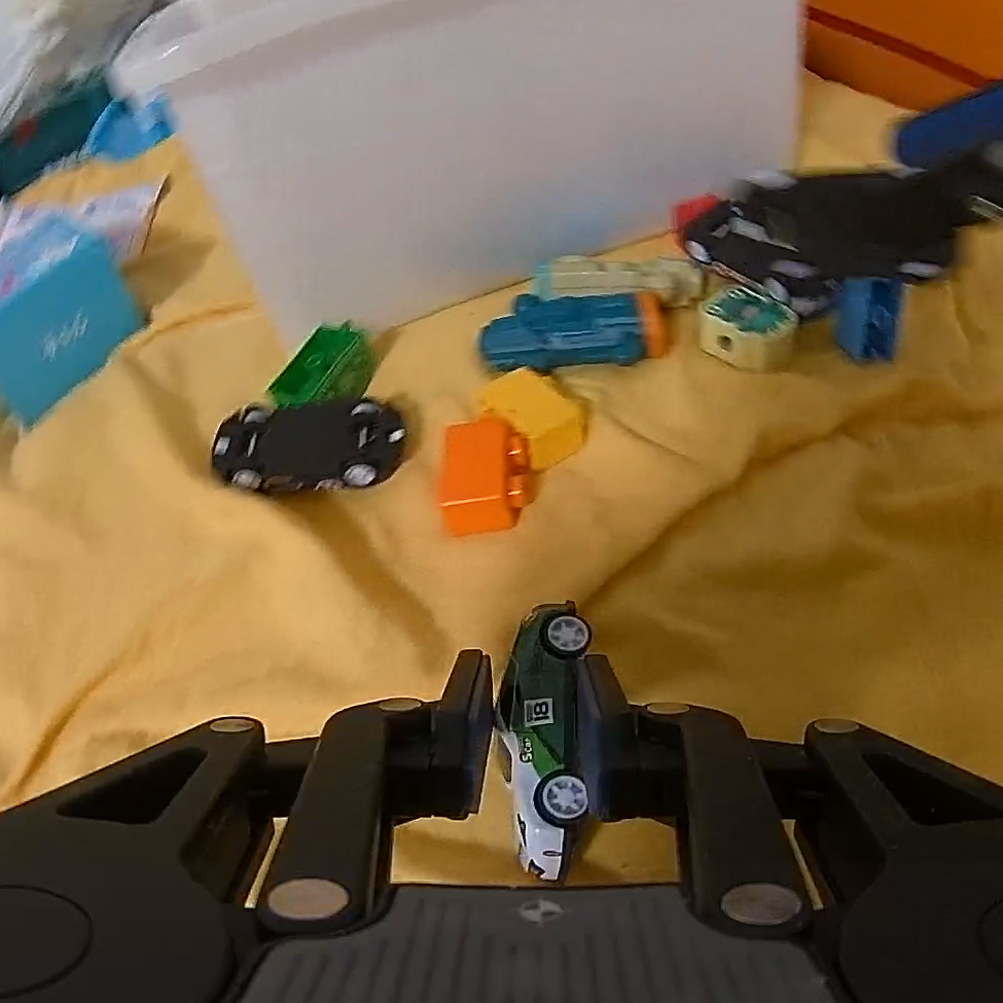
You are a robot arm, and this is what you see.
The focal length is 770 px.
Does the yellow cloth or the yellow brick at pixel [533, 407] sit farther from the camera? Format: JSON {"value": "yellow brick"}
Width across the green brick at pixel [325, 364], please. I need it in metres. No need to be exact. Format: JSON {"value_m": 0.03}
From this vantage point, how far off is the orange box at pixel [934, 27] in metres? No need to be exact. Format: JSON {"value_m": 0.32}
Need depth of the blue brick at pixel [867, 319] from the camera. I need it in metres. No need to be exact. Format: JSON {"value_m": 0.23}
From the camera's point of view, is the green brick at pixel [325, 364] or the orange brick at pixel [481, 478] farther away? Format: JSON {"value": "green brick"}
From where the camera stands, is the white bin or the light blue box at pixel [43, 330] closer? Format: JSON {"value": "white bin"}
